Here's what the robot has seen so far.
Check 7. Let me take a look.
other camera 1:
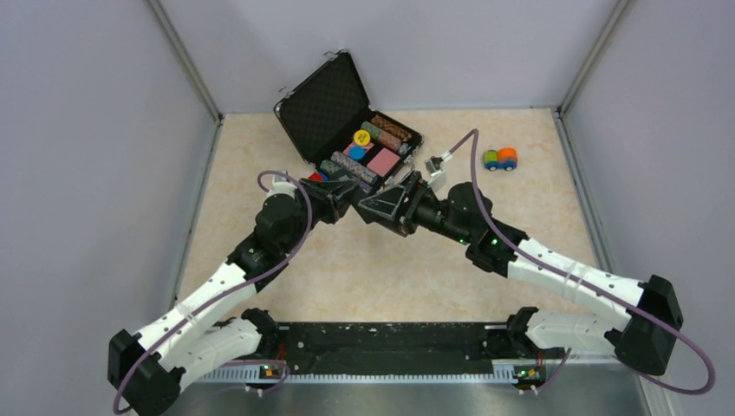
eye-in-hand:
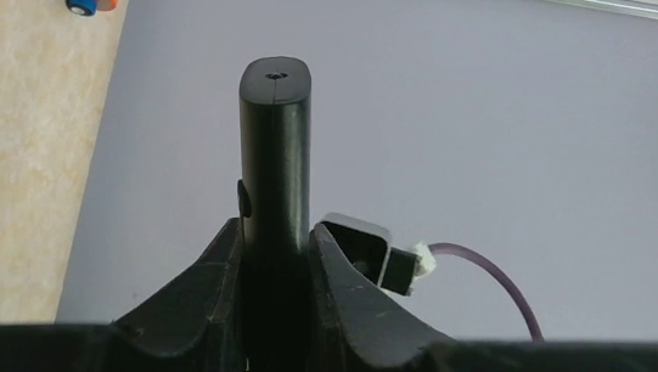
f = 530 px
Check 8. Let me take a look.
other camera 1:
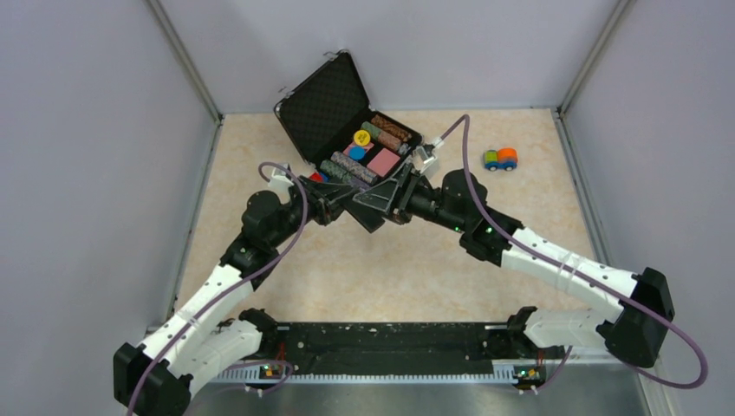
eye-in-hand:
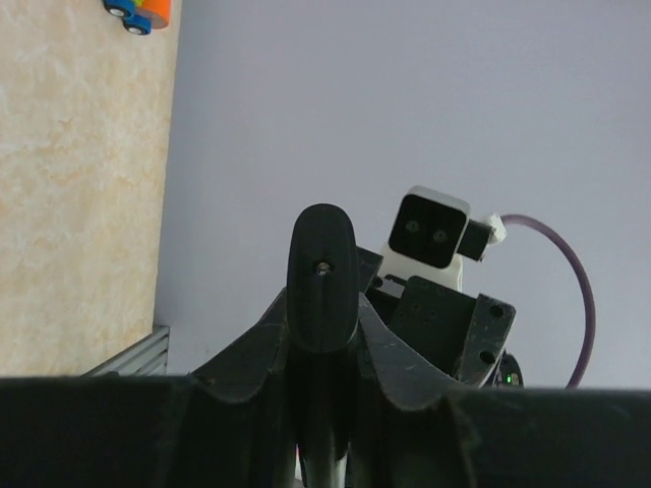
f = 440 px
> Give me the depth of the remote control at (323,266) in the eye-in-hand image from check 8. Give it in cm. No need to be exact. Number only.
10
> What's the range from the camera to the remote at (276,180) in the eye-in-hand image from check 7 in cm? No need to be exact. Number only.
10
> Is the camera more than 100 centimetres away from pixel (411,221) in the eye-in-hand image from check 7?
No.
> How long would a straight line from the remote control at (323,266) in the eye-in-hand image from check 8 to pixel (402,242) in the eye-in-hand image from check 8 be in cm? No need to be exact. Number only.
19
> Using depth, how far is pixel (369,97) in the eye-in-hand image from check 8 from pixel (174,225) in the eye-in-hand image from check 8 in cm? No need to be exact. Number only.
44
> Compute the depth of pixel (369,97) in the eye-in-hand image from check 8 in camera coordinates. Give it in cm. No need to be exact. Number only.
81
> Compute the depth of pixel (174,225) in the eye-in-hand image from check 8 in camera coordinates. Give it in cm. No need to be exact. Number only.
83
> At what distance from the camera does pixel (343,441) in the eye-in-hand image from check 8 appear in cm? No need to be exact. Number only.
11
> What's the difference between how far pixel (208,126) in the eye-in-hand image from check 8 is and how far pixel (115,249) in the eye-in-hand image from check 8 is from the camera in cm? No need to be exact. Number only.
21
